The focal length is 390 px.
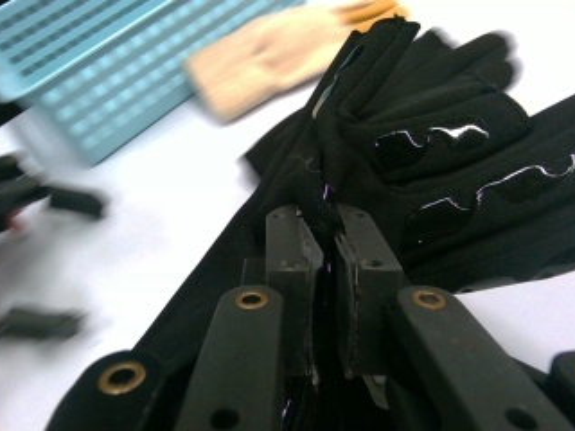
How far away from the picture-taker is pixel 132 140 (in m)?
0.339

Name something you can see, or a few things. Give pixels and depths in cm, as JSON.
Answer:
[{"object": "blue basket", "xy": [108, 61], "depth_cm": 29.1}, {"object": "black glove", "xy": [441, 153], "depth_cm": 12.1}]

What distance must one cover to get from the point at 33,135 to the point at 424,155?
0.389 m

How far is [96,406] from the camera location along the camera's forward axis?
1.90 inches

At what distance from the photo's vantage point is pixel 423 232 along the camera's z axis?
0.119m

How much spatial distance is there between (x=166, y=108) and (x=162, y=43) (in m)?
0.055

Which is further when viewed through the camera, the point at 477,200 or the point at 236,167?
the point at 236,167

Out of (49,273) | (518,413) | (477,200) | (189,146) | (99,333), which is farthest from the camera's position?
(189,146)

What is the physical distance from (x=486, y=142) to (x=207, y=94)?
0.247 metres

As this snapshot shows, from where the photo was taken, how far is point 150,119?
0.340 m

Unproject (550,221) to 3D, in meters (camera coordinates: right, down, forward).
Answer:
(0.073, 0.002, 0.109)

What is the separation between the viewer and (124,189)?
0.305m

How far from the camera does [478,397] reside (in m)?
0.047

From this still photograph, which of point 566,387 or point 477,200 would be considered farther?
point 477,200

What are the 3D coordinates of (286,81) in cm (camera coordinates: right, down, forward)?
(-0.1, -10.9, 31.9)

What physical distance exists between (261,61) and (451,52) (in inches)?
5.76

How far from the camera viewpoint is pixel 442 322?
62mm

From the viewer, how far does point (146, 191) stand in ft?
0.982
